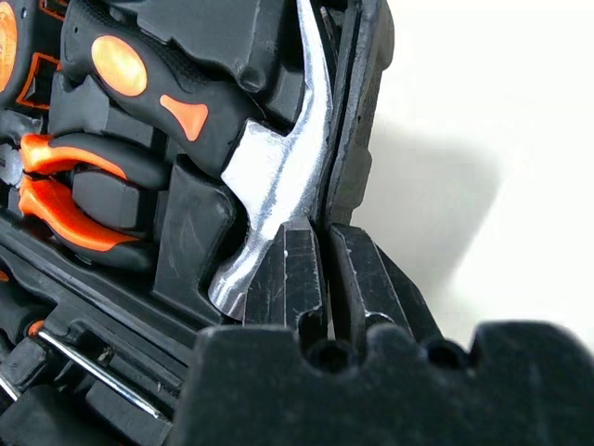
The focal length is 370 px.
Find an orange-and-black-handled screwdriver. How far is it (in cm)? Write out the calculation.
Location: (147, 76)
Endpoints: (129, 113), (174, 48)
Apparent span = √((174 − 129)² + (113 − 48)²) = 79 px
True span ≈ 2.9 cm
Distance = focal length × true span ÷ apparent span = 370 × 2.9 ÷ 79 = 13.6 cm
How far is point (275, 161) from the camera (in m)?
0.115
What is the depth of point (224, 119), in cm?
11.7
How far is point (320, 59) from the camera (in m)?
0.103
